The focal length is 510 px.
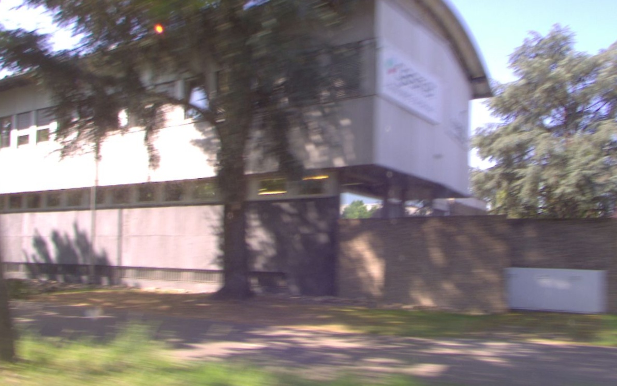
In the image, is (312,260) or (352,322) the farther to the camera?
(312,260)

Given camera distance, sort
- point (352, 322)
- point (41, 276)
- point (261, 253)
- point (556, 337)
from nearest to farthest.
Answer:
1. point (556, 337)
2. point (352, 322)
3. point (261, 253)
4. point (41, 276)

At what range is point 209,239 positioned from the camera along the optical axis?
59.2 feet

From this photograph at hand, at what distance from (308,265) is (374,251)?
2269 mm

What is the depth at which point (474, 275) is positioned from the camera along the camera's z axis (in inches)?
502

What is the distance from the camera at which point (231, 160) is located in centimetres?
1122

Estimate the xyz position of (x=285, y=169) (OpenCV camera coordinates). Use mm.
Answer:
(-453, -461, 10657)

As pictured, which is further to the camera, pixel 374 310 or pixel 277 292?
pixel 277 292

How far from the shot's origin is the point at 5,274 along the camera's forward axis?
564 cm

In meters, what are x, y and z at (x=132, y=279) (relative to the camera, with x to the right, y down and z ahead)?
(-6.80, 3.24, 20.11)

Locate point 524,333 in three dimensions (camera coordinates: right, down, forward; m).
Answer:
(4.12, 2.56, 9.22)

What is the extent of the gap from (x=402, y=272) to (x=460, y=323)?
344cm

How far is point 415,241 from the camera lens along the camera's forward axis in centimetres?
1378

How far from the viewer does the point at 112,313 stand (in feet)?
38.8

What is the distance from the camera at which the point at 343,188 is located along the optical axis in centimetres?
1571

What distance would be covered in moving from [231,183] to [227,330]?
497 cm

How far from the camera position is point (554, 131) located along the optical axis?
39.0 meters

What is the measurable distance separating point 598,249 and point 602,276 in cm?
67

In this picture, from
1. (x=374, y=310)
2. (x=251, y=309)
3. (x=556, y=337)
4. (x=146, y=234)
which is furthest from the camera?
(x=146, y=234)

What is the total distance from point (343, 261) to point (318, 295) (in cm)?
128

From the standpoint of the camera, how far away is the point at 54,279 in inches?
902

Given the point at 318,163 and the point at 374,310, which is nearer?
the point at 374,310

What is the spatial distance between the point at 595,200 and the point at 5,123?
37.7m
